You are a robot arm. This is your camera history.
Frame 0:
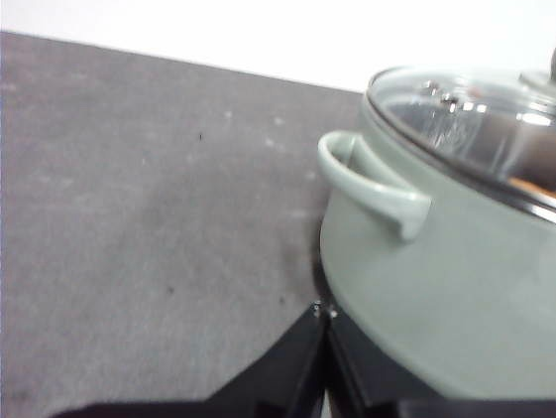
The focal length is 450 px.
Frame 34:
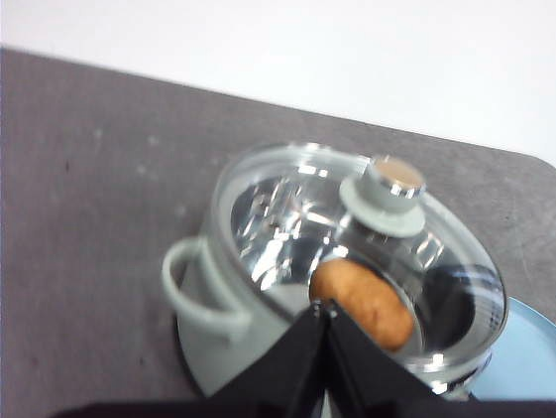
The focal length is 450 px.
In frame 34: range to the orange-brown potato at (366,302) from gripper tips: 8.7 in
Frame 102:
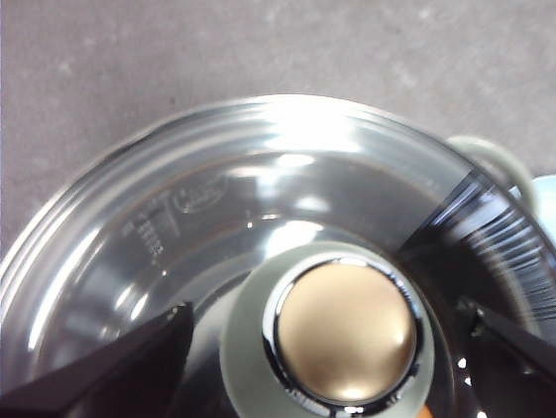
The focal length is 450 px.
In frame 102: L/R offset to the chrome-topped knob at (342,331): right: 0.2 in
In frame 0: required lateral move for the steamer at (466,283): right
